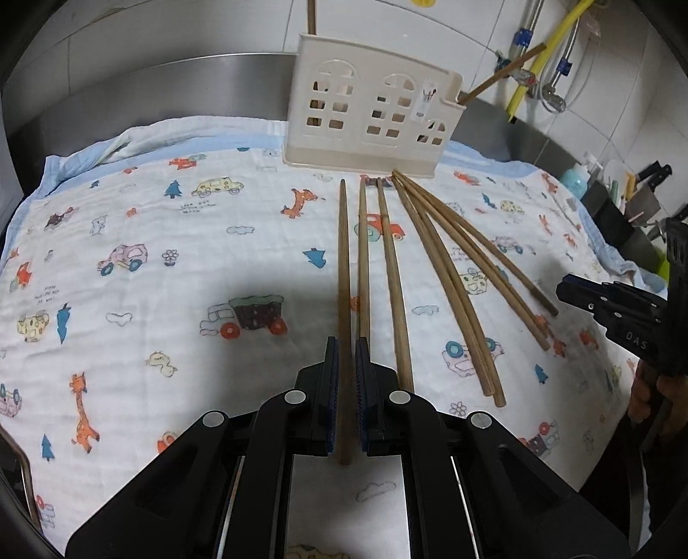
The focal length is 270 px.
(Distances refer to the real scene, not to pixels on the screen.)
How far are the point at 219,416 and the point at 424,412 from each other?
2.47 inches

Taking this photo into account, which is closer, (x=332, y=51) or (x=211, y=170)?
(x=332, y=51)

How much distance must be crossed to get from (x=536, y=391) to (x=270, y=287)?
21.7 centimetres

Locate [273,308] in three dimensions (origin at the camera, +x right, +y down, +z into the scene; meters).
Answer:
(-0.045, 0.018, 0.158)

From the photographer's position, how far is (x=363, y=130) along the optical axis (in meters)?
0.242

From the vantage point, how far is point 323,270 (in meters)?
0.184

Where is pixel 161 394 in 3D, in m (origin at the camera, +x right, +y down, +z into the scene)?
(-0.101, 0.063, 0.108)

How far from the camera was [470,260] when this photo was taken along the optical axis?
0.227 metres

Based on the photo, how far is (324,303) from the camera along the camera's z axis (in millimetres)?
168

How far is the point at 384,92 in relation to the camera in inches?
8.13

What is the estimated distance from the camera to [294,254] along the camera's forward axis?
0.187 m

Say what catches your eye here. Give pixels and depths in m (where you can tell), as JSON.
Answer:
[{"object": "cartoon-print cloth", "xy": [171, 257], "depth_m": 0.161}, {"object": "cream house-shaped holder", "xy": [369, 112], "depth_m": 0.225}, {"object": "steel backsplash", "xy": [171, 94], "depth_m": 0.216}, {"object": "knife rack", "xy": [645, 189]}]

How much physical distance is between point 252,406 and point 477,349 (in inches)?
5.84

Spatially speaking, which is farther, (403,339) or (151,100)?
(151,100)

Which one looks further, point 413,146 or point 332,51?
point 413,146

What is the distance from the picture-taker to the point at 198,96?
9.25 inches

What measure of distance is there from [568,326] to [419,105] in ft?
0.931

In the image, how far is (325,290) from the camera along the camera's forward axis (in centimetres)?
17.5
